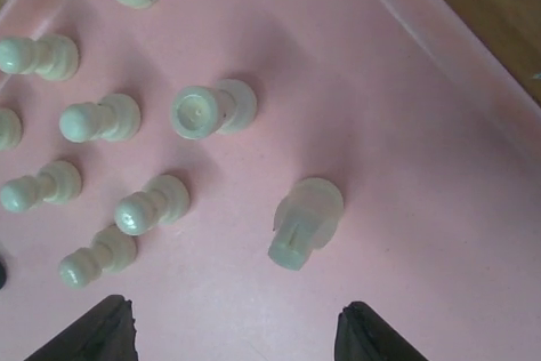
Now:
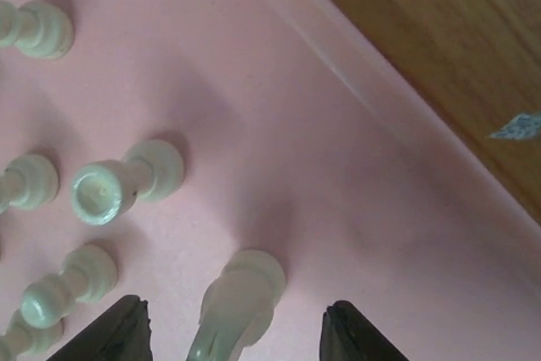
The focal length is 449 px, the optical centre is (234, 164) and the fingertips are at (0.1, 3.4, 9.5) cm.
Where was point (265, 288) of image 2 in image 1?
[330, 204]
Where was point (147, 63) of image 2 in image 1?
[228, 12]
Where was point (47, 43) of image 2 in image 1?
out of view
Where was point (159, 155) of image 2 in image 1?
[238, 91]
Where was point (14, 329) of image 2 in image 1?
[97, 246]
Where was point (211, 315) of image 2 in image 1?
[292, 213]
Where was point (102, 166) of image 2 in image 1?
[201, 88]
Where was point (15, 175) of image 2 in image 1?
[107, 109]
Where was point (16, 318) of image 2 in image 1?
[99, 236]
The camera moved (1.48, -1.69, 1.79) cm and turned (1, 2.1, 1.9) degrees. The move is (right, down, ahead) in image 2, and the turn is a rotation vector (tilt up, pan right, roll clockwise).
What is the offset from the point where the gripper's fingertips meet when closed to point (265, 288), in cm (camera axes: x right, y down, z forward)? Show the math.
Match in image 1: (330, 204)
Lens distortion: small
With the camera's turn undone = (330, 204) rotated by (-1, -2.1, -1.9) degrees = (314, 209)
Shift in y = 209 - 288 = -79 px
Pixels from centre = 209 - 164 = 45 px
Depth = (focal length * move down - pixels from centre * move ahead) / shift = (449 * (-1.69) - 45 * 1.79) / (-79) = (-758.81 - 80.55) / (-79) = -839.36 / (-79) = 10.6 cm
Right of the camera = (x - centre x) * depth / focal length = (265 - 234) * 10.6 / 449 = 0.7 cm
Down from the camera = (y - centre y) * depth / focal length = (288 - 164) * 10.6 / 449 = 2.9 cm
Offset = (right, down, depth) - fingertips = (0.7, 2.9, 10.6) - (0.1, 3.4, 9.5) = (0.6, -0.5, 1.1) cm
Between the fingers? maybe
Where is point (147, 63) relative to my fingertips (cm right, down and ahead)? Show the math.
Match in image 1: (228, 12)
Lens distortion: small
With the camera's turn undone = (228, 12) rotated by (-1, -2.1, -1.9) degrees = (207, 21)
Shift in x = 207 - 147 = 60 px
Pixels from centre = 207 - 234 = -27 px
Depth = (focal length * move right - pixels from centre * move ahead) / shift = (449 * 1.48 - (-27) * 1.79) / 60 = (664.52 - (-48.33)) / 60 = 712.85 / 60 = 11.9 cm
Right of the camera = (x - centre x) * depth / focal length = (147 - 234) * 11.9 / 449 = -2.3 cm
Down from the camera = (y - centre y) * depth / focal length = (63 - 164) * 11.9 / 449 = -2.7 cm
Offset = (right, down, depth) - fingertips = (-2.3, -2.7, 11.9) - (0.1, 3.4, 9.5) = (-2.4, -6.1, 2.4) cm
Between the fingers? no
